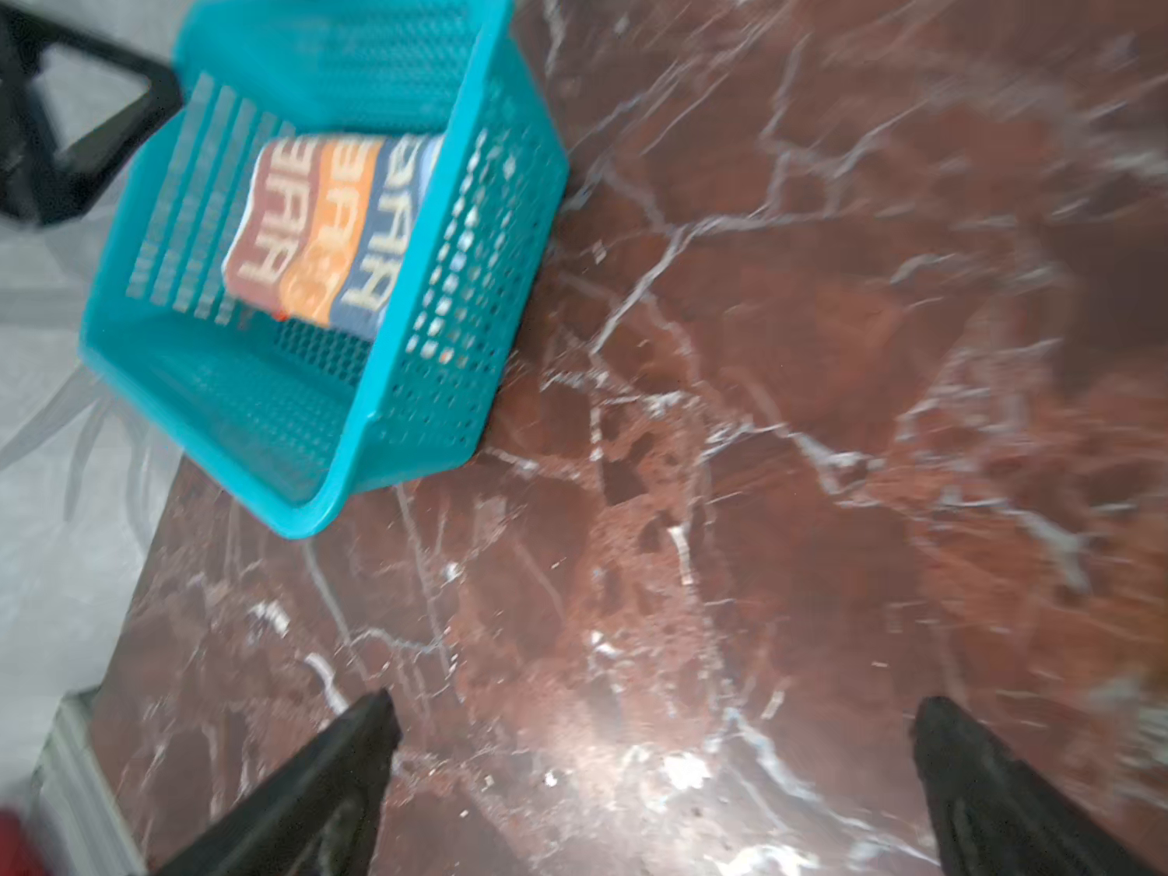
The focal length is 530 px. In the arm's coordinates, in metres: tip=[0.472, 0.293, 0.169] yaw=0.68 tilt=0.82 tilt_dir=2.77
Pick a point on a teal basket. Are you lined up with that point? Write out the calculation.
Teal basket: at (254, 407)
Spot straight below the gripper: (809, 615)
Offset right in the image ≈ -0.329 m
Offset up in the image ≈ 0.110 m
Image right, in the arm's axes = (cos(yaw), sin(yaw)) = (cos(0.68), sin(0.68)) = (0.778, 0.629)
Image up, in the arm's axes = (-sin(yaw), cos(yaw)) = (-0.629, 0.778)
Move = offset right × image right + offset up × image up = -0.329 × (0.778, 0.629) + 0.110 × (-0.629, 0.778) = (-0.325, -0.121) m
New position = tip + move = (0.472, 0.293) + (-0.325, -0.121) = (0.147, 0.172) m
Length of the move = √((-0.325)² + (-0.121)²) = 0.347 m
Lined up (within 0.02 m)? 0.347 ≥ 0.02, so no
